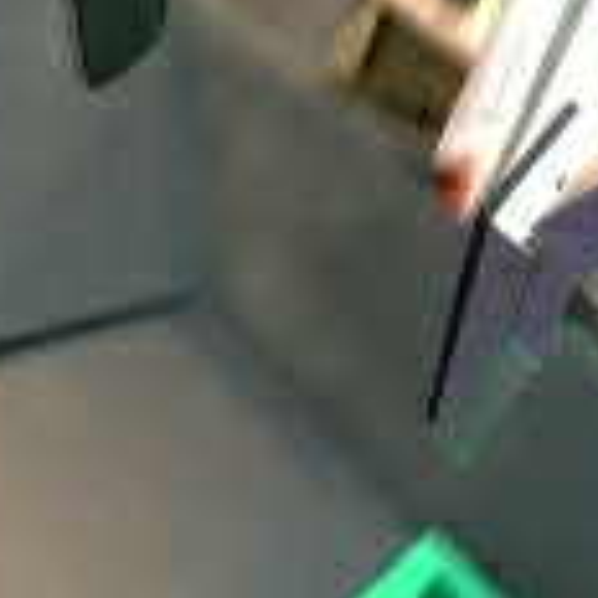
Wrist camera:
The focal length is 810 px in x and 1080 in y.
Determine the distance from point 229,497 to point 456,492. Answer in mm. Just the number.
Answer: 158
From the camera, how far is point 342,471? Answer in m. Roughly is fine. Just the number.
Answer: 0.55
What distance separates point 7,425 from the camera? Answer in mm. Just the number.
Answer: 422
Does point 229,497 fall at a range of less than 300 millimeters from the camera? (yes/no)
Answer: No.
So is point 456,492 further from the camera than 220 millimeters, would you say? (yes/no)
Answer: Yes.
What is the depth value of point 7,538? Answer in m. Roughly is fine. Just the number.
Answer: 0.37
